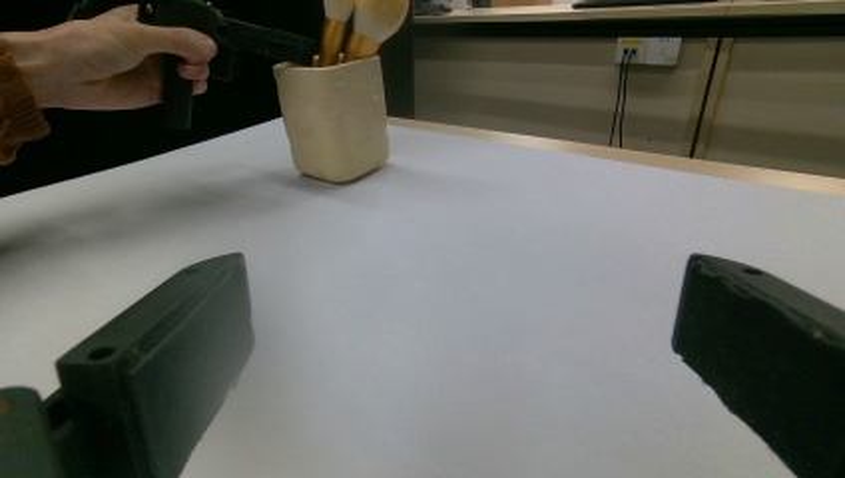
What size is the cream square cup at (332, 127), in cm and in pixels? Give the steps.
Actual size ≈ 10.2 cm
Edge pixels: (328, 68), (337, 181)
Apparent size = √((337 - 328)² + (181 - 68)²) = 113 px
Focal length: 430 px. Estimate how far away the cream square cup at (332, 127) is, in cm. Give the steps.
Depth = focal length × actual size / apparent size = 430 × 10.2 / 113 = 38.8 cm
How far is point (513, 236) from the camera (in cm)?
31.4
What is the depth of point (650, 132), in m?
1.370
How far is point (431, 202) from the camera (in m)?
0.373
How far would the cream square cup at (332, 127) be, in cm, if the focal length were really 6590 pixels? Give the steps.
Depth = focal length × actual size / apparent size = 6590 × 10.2 / 113 = 594.8 cm
